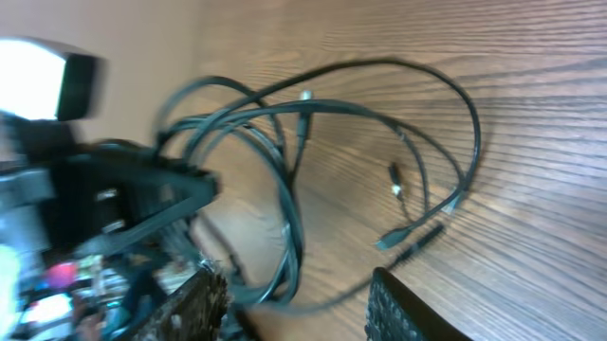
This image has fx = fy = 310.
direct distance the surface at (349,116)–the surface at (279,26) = 25.3cm
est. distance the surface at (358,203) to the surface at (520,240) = 17.2cm
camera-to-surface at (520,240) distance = 24.6cm
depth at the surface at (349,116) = 39.8cm
